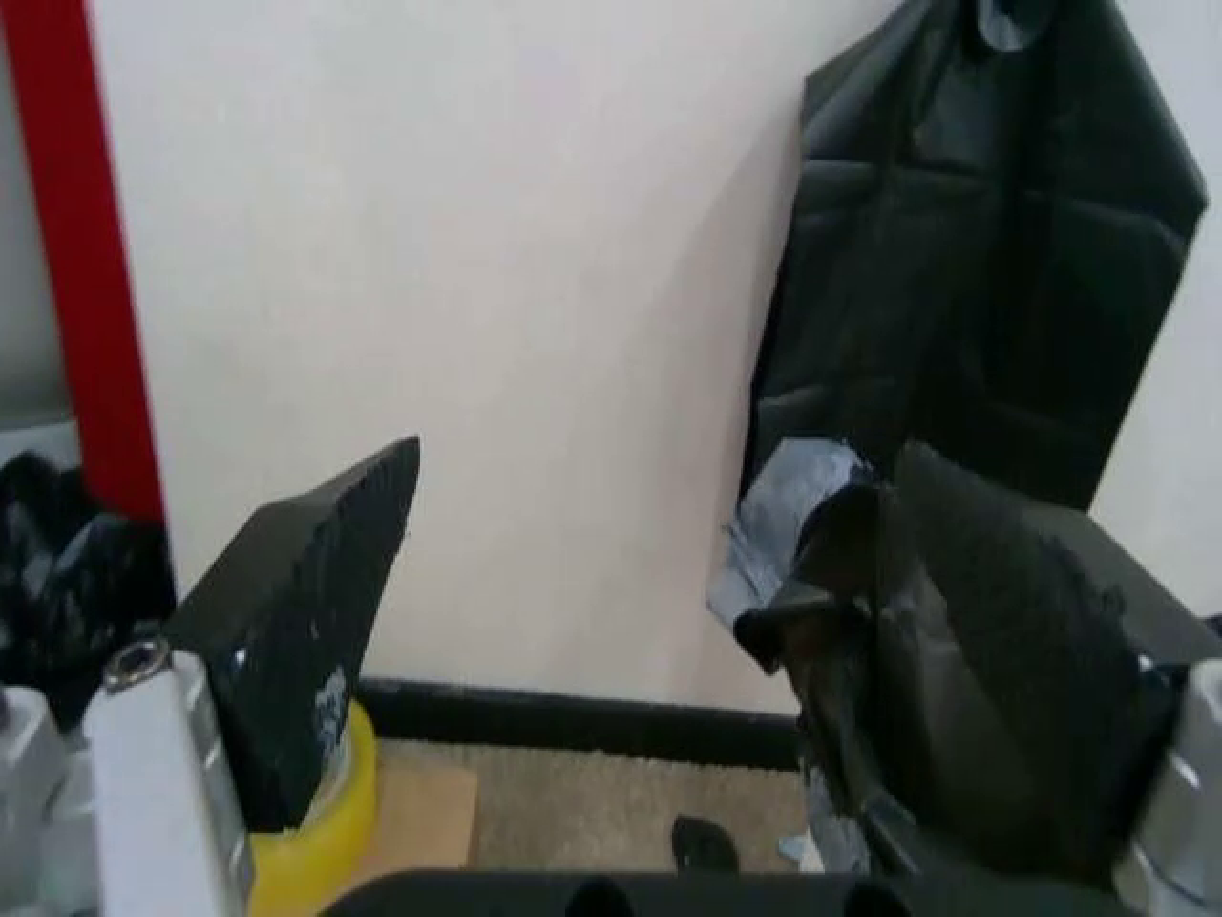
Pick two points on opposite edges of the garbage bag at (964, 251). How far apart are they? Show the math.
Real size ≈ 27.4 cm
Endpoints: (791, 221), (1175, 289)
Size in the image = √((1175 - 791)² + (289 - 221)²) = 390 px
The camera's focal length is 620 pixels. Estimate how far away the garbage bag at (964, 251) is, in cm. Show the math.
Distance from the camera = focal length · real size / size in the image = 620 · 27.4 / 390 = 43.6 cm
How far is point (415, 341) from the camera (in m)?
0.489
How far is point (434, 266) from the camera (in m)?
0.471
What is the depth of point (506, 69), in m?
0.430
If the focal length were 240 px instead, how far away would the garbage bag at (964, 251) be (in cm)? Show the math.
Distance from the camera = focal length · real size / size in the image = 240 · 27.4 / 390 = 16.9 cm
